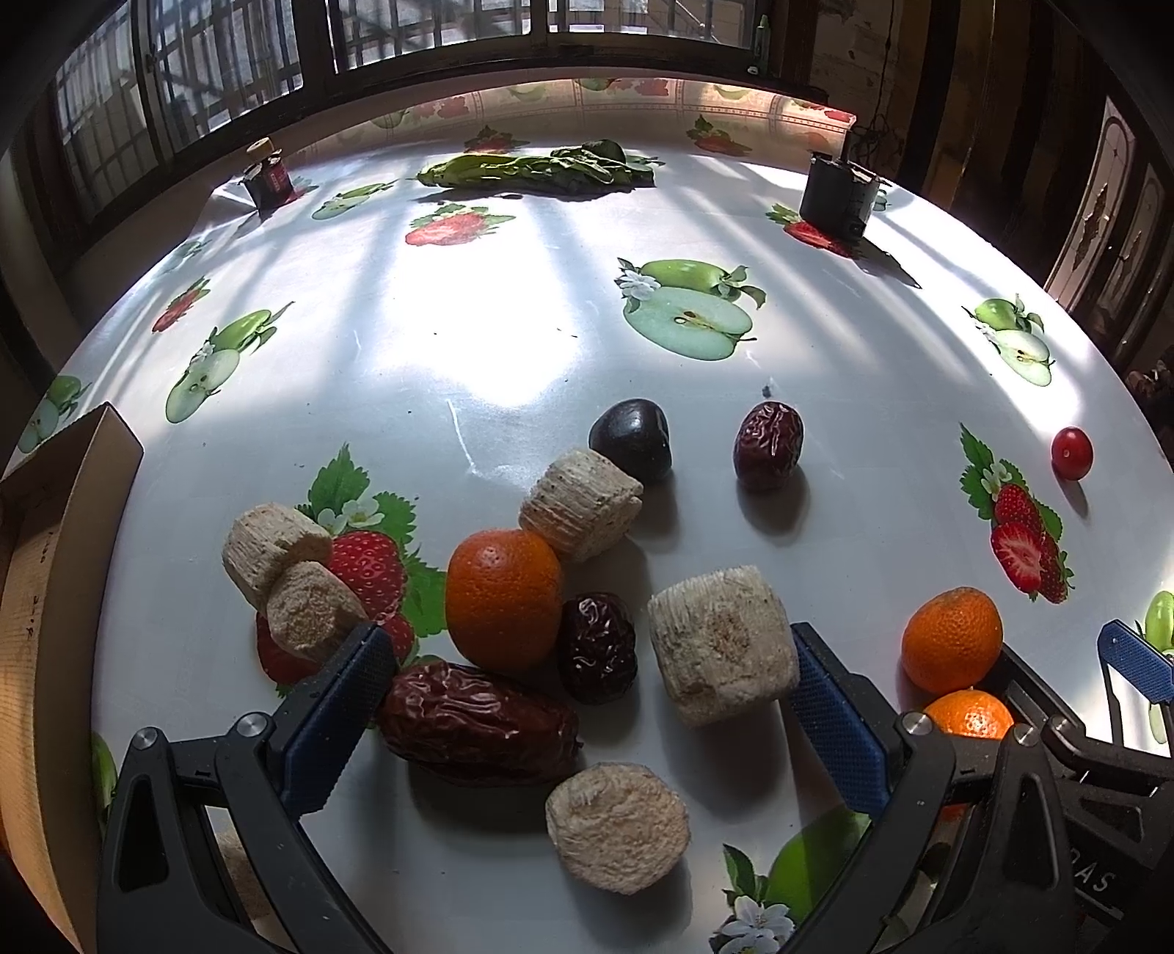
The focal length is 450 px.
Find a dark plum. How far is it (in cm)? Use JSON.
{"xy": [632, 438], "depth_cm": 12.6}
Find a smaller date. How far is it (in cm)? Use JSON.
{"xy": [596, 647], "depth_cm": 9.7}
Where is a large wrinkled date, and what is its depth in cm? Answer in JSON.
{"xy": [477, 723], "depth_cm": 7.9}
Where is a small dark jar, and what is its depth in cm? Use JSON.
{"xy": [268, 180], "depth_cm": 34.7}
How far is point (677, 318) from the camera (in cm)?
18.8
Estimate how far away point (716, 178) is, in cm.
32.3
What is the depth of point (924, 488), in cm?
13.7
